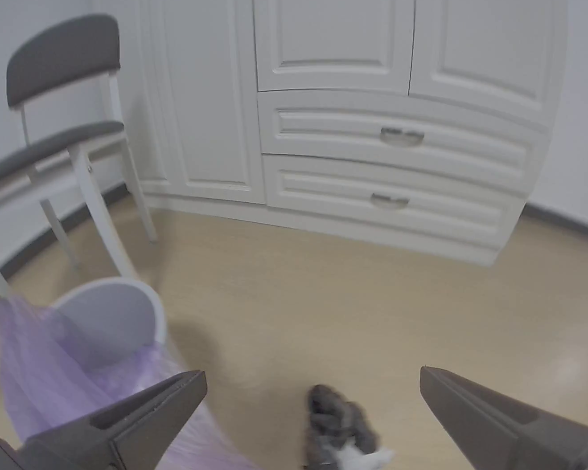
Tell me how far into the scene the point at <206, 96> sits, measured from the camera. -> 65.5 cm
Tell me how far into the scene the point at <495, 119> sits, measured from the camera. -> 40.9 cm
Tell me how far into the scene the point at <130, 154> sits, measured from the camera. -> 62.1 cm
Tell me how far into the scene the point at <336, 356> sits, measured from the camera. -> 41.6 cm
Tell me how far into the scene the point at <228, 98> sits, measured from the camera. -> 63.6 cm
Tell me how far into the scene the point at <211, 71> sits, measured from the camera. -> 60.3 cm
